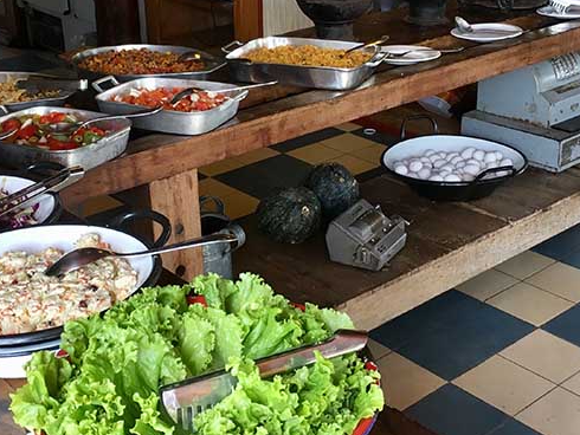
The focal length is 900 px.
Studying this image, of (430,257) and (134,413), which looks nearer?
(134,413)

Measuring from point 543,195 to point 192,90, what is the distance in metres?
1.56

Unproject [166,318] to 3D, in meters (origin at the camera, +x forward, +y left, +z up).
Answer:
(1.11, 0.15, -0.12)

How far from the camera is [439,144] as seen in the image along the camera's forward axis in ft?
11.1

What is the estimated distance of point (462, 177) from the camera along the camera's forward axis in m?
3.11

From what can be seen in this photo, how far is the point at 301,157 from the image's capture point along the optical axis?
454 centimetres

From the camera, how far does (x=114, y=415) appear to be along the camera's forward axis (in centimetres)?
95

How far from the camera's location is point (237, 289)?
46.0 inches

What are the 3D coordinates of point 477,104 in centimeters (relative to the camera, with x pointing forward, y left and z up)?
(366, -77, 47)

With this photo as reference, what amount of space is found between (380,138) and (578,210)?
5.49 feet

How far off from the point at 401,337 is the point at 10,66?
14.3ft

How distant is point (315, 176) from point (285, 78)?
0.69 metres

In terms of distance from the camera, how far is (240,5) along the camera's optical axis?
5233mm

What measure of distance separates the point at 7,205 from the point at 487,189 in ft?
6.36

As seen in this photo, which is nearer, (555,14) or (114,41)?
(555,14)

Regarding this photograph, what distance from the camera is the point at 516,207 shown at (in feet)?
10.1

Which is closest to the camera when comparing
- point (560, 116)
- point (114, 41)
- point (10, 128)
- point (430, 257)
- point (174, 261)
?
point (10, 128)

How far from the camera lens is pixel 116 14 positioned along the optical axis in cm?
562

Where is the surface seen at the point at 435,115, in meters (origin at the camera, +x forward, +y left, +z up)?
(4.26, -0.70, 0.49)

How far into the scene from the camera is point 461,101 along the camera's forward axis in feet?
13.7

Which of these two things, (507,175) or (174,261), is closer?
(174,261)

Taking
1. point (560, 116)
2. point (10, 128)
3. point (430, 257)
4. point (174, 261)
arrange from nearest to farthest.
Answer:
point (10, 128), point (174, 261), point (430, 257), point (560, 116)

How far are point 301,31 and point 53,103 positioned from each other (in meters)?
1.12
